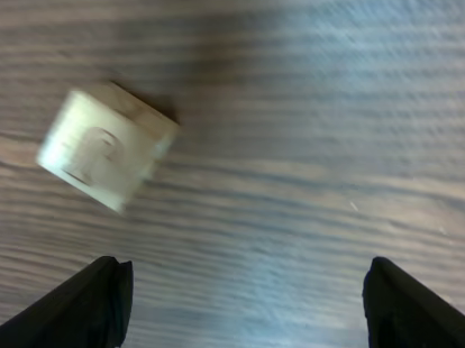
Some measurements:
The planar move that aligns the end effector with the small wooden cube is 0.038 m left and 0.025 m up.
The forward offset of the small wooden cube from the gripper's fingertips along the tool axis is 0.034 m.
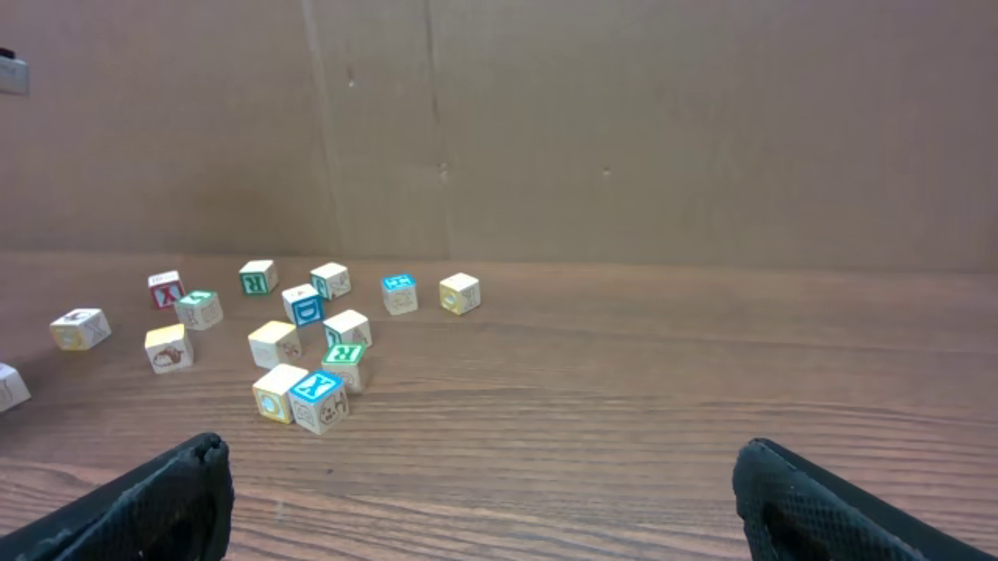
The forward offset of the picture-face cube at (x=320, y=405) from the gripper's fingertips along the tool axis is 0.218 m.
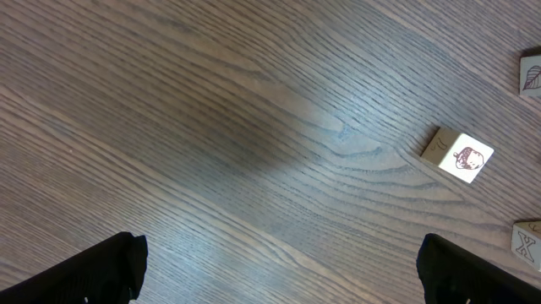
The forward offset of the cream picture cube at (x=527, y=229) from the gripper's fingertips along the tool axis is 0.115 m.
